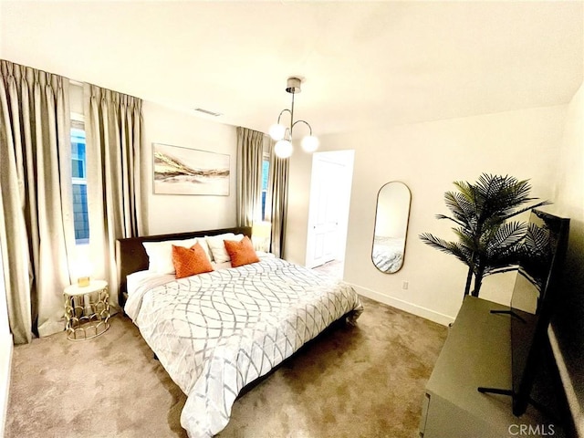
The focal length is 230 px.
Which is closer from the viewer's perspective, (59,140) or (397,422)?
(397,422)

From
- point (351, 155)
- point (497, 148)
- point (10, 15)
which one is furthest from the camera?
point (351, 155)

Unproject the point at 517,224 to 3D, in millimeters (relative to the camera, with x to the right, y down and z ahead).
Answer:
(2221, 49, 2248)

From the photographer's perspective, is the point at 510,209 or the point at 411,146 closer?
the point at 510,209

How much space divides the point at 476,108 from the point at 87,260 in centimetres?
444

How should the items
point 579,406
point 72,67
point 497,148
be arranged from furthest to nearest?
point 497,148
point 72,67
point 579,406

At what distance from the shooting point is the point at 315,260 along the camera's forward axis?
4.74 meters

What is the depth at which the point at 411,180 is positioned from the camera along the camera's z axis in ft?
9.98

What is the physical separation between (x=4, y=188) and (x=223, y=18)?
2361 millimetres

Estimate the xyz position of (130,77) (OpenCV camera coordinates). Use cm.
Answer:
(-149, -131, 212)

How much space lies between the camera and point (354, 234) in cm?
363

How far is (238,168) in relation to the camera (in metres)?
3.79

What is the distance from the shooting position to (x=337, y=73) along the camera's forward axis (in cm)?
184

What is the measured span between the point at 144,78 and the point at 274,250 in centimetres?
321

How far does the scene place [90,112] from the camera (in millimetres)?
2393

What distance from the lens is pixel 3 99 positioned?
1915mm

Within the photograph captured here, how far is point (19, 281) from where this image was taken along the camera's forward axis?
6.75 ft

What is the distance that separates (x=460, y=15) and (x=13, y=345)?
4186mm

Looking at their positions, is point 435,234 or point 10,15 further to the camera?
point 435,234

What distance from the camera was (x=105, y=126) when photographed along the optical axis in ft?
8.04

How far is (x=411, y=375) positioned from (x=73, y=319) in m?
3.28

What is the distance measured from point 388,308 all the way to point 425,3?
3.18m

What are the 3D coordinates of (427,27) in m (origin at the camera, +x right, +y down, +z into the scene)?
(0.77, -1.09, 1.30)
